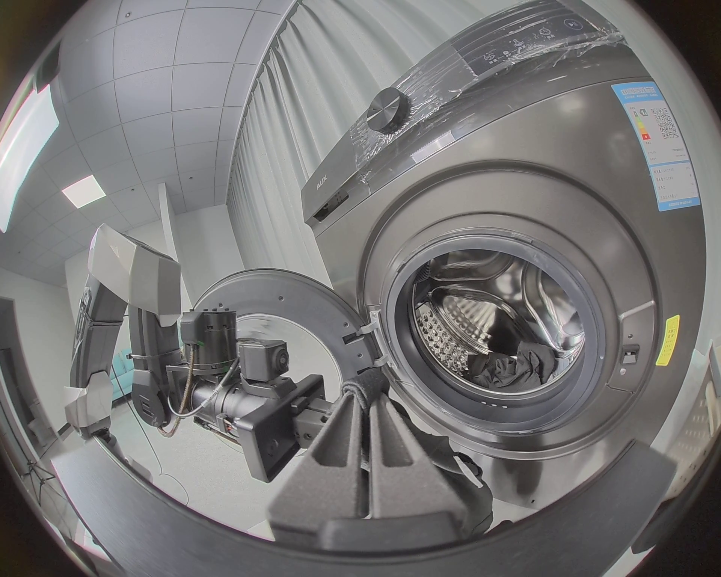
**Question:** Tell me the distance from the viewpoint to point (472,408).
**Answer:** About 29.7 cm

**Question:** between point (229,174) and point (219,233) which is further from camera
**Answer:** Point (219,233)

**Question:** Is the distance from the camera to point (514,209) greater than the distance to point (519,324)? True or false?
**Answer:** False

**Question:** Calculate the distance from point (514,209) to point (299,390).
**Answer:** About 26.2 cm

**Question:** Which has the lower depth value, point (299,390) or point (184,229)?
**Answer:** Point (299,390)

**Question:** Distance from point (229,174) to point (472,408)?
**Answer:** About 434.7 cm

